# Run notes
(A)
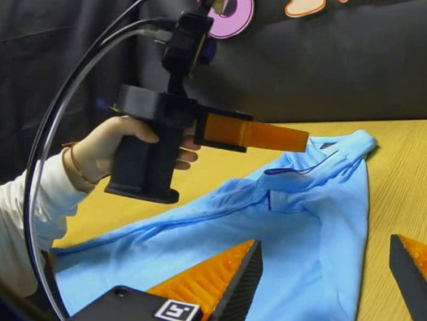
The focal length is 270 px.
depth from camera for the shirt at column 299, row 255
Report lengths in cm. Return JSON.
{"value_cm": 23.4}
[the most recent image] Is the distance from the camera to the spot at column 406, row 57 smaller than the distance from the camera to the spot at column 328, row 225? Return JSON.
{"value": false}
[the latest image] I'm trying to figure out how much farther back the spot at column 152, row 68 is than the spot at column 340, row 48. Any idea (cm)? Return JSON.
{"value_cm": 53.6}
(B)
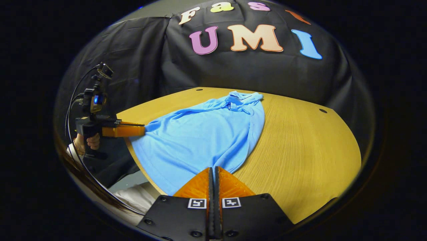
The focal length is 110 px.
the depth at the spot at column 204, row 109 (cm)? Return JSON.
{"value_cm": 36.6}
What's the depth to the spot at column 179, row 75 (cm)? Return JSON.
{"value_cm": 92.2}
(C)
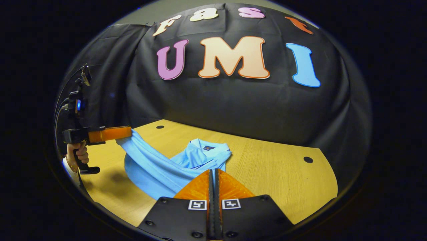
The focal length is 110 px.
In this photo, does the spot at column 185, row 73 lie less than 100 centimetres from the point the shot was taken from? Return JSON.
{"value": true}
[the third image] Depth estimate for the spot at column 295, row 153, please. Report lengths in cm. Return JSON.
{"value_cm": 36.1}
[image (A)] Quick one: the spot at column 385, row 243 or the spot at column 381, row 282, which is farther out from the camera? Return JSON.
{"value": "spot at column 385, row 243"}
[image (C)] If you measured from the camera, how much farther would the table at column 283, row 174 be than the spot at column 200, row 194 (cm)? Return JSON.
{"value_cm": 18.3}
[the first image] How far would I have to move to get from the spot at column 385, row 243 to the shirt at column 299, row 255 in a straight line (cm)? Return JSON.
{"value_cm": 8.5}
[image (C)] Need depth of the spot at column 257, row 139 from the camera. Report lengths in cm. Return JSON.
{"value_cm": 53.6}
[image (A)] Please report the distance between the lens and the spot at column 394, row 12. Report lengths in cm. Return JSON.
{"value_cm": 38.1}
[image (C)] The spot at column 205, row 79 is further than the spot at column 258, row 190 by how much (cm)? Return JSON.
{"value_cm": 30.5}
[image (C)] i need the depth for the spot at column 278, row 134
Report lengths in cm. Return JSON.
{"value_cm": 48.2}
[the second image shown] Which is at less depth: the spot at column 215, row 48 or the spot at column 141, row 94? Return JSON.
{"value": "spot at column 215, row 48"}
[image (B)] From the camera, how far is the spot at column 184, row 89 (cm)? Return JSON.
{"value_cm": 97.8}
